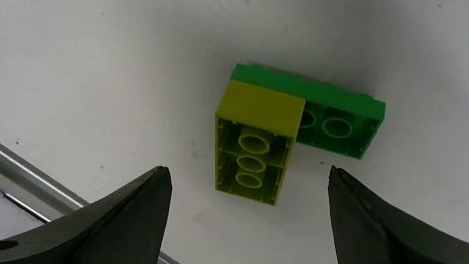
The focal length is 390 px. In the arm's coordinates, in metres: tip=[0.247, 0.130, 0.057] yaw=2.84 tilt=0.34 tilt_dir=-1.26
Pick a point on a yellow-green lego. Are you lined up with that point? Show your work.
Yellow-green lego: pixel (258, 117)
Spot straight below the gripper: (258, 149)
Offset right in the image ≈ 0.000 m
Offset up in the image ≈ 0.017 m
Image right, in the arm's axes = (cos(yaw), sin(yaw)) = (cos(2.84), sin(2.84)) = (-0.955, 0.297)
Image up, in the arm's axes = (-sin(yaw), cos(yaw)) = (-0.297, -0.955)
Move = offset right × image right + offset up × image up = 0.000 × (-0.955, 0.297) + 0.017 × (-0.297, -0.955) = (-0.005, -0.016) m
New position = tip + move = (0.247, 0.130) + (-0.005, -0.016) = (0.242, 0.114) m
Length of the move = √((-0.005)² + (-0.016)²) = 0.017 m
Lined up (within 0.02 m)? 0.017 < 0.02, so yes
